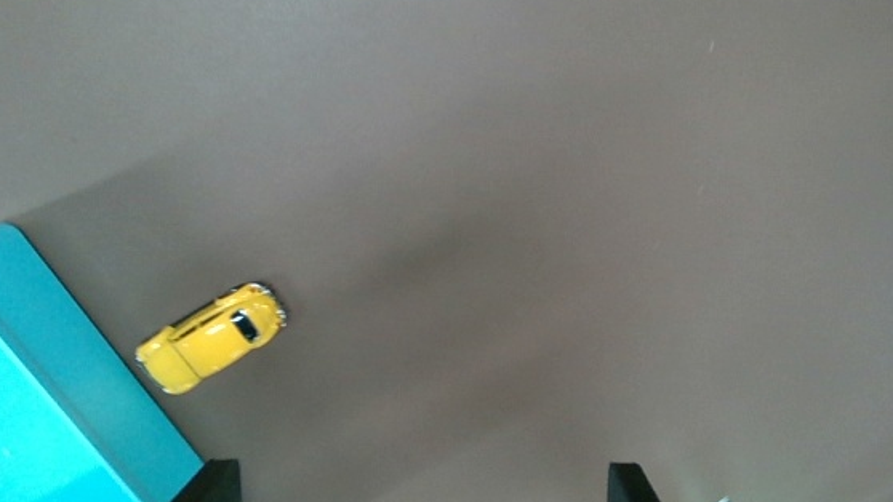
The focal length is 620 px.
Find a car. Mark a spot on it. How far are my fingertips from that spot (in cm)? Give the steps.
Where the fingertips would meet: at (426, 473), depth ≈ 16.4 cm
Car: at (213, 338), depth ≈ 44.5 cm
Forward = object depth - fingertip depth = 44.5 - 16.4 = 28.1 cm
Right of the fingertips ≈ -17.1 cm
Down from the fingertips ≈ 0.9 cm
Straight-line distance = sqrt(forward^2 + right^2 + down^2) = sqrt(28.1^2 + (-17.1)^2 + 0.9^2) = 32.9 cm
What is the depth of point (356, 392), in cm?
50.9
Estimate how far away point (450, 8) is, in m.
0.440
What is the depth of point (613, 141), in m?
0.488
